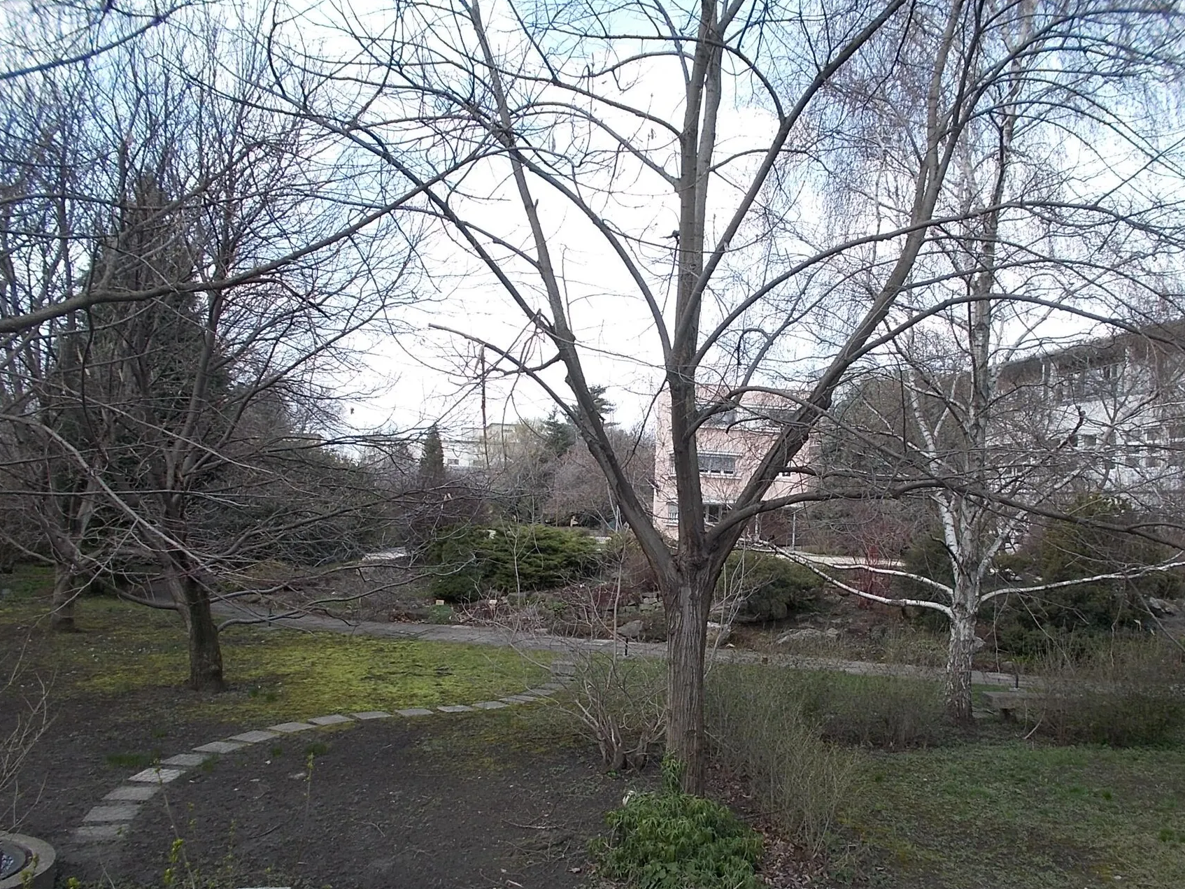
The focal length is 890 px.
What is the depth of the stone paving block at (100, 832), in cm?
534.4
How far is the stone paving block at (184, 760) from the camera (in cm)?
688.3
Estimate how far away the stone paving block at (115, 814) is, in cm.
565.6
